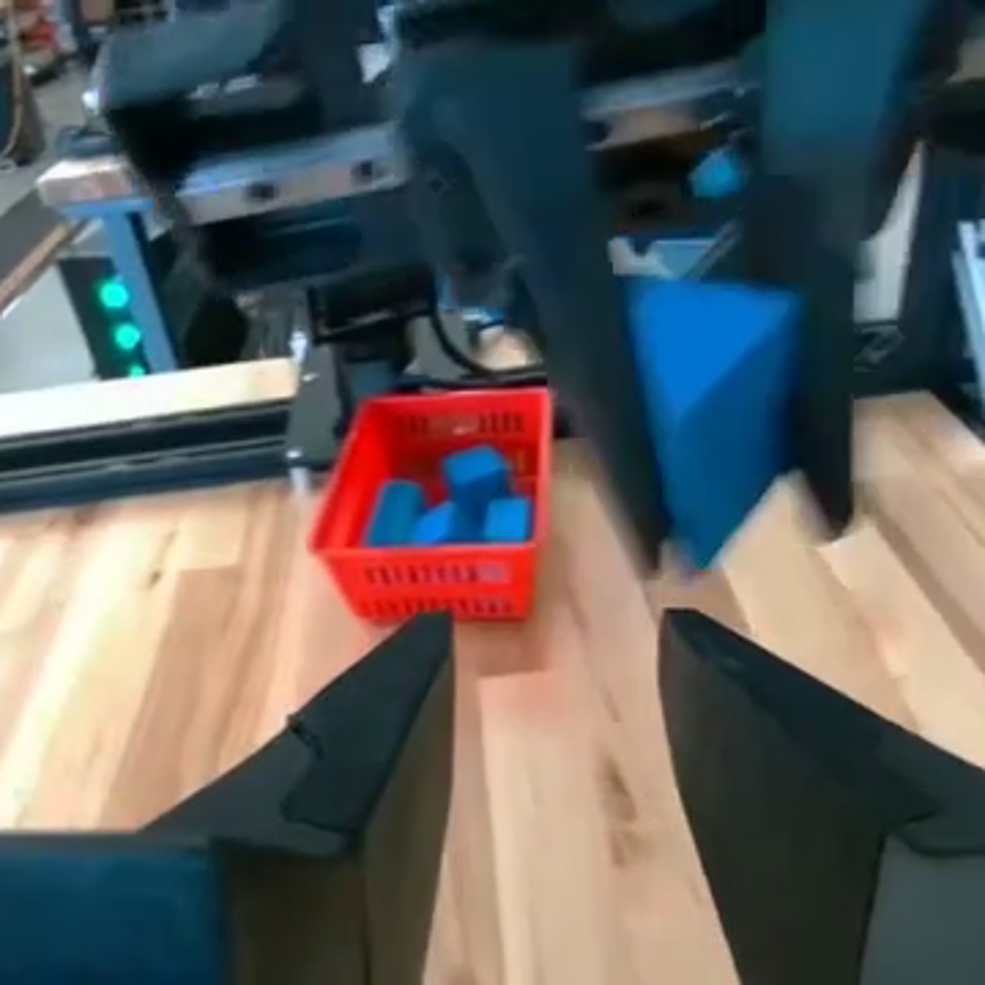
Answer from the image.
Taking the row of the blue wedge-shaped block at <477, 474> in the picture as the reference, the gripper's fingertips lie below it.
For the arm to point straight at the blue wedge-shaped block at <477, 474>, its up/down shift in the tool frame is 10.3 centimeters down.
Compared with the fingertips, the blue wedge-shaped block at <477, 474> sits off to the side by 1.7 centimeters to the left.
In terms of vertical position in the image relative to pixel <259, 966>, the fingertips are further up.
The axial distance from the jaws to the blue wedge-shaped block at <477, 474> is 38.3 centimeters.
